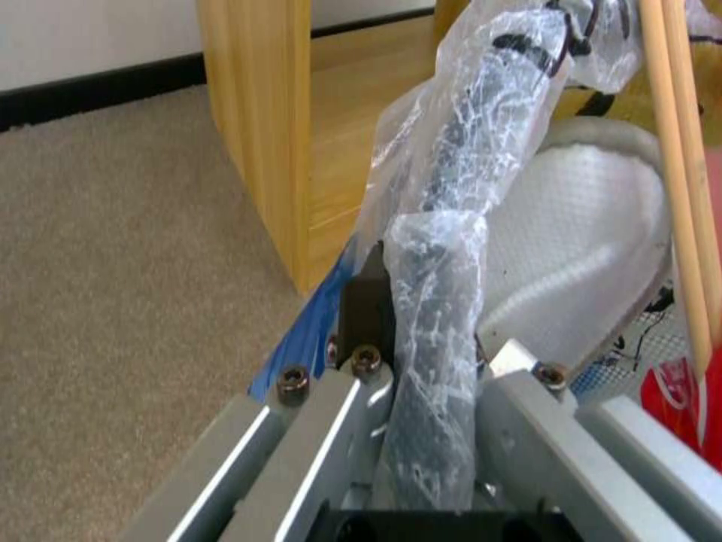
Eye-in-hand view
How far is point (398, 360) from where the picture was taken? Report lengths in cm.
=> 10.0 centimeters
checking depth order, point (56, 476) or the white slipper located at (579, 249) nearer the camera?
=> the white slipper located at (579, 249)
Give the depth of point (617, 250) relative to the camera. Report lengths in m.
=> 0.149 meters
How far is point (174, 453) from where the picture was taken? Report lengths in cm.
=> 39.9 centimeters
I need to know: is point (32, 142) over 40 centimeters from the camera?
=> yes
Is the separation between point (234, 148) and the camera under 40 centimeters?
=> no
